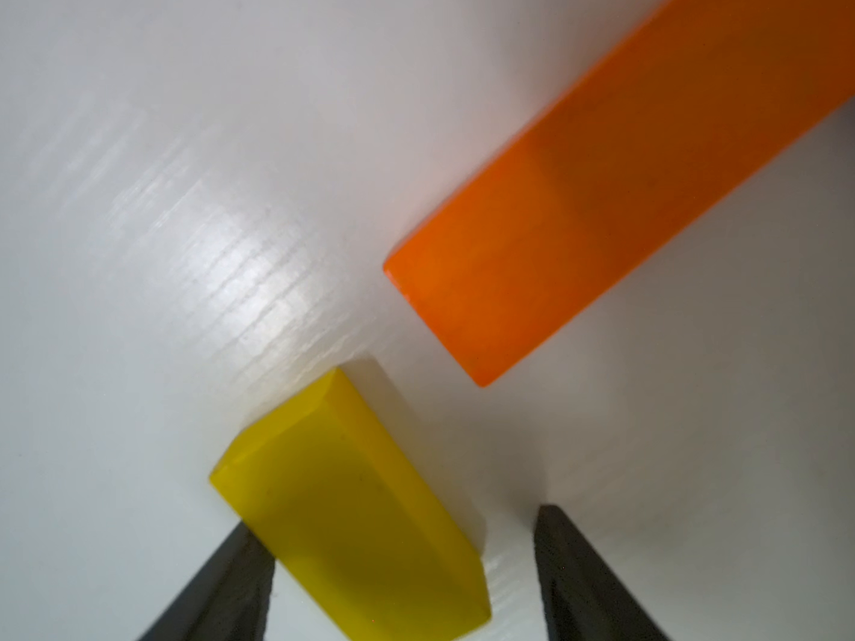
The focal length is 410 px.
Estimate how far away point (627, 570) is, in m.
0.102
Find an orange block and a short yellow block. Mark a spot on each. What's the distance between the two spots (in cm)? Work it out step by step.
Orange block: at (781, 29), depth ≈ 6.0 cm
Short yellow block: at (316, 477), depth ≈ 7.5 cm
Gap across the image ≈ 9.9 cm
Depth gap = 7.5 − 6.0 = 1.5 cm
Total distance = √(gap across the image² + depth gap²) = √(9.9² + 1.5²) = 10.0 cm
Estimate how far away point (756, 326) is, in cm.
8.6
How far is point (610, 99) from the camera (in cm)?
6.3
